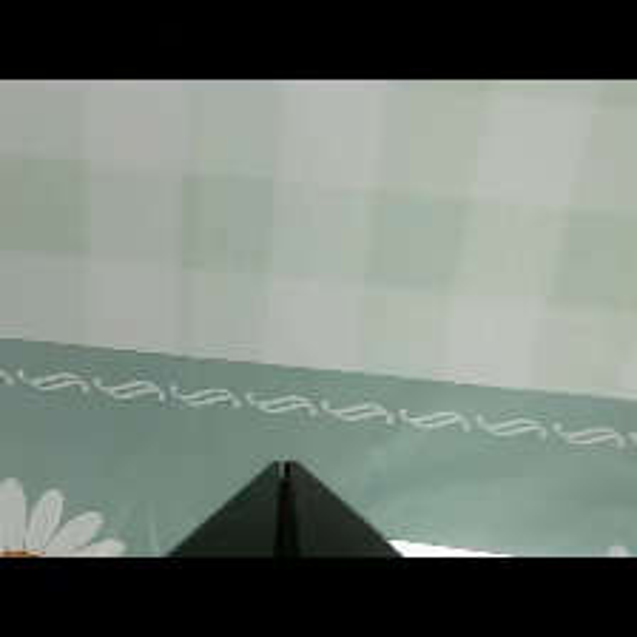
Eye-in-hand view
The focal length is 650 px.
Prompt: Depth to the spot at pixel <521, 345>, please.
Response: 300 mm.

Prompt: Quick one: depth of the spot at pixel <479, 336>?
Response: 299 mm.

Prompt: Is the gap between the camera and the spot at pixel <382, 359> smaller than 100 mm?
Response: Nope.

